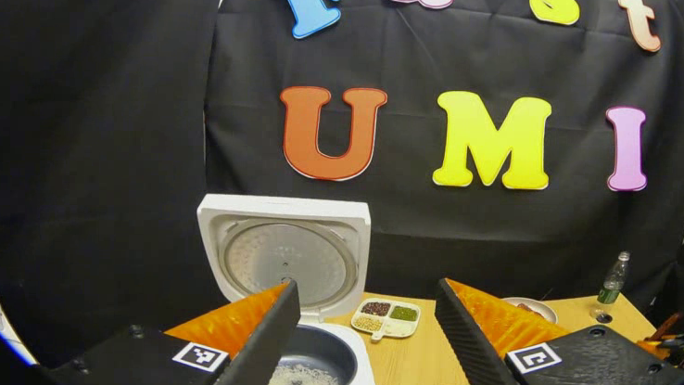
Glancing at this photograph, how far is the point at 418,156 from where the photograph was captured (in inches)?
30.13

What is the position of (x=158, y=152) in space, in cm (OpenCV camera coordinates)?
(-51.0, -10.4, 70.1)

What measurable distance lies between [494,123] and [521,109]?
94 mm

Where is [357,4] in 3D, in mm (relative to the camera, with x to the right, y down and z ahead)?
(27, -622, 704)

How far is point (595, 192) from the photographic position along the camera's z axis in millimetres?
623

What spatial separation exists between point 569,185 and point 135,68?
4.066ft

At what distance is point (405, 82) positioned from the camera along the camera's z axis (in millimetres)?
733

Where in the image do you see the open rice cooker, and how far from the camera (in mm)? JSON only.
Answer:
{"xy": [307, 376], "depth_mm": 412}

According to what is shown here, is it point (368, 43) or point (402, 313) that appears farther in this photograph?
point (368, 43)

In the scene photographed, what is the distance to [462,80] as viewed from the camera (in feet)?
2.281

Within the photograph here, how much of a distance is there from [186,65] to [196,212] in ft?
1.623

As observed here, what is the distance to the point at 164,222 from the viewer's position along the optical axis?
0.742m

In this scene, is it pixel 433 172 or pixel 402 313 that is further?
pixel 433 172

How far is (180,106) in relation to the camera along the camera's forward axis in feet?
2.387

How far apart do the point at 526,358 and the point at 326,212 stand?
298mm

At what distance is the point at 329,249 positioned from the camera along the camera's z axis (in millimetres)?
382

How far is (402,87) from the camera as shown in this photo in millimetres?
739

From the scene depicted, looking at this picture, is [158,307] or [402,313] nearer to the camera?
[402,313]
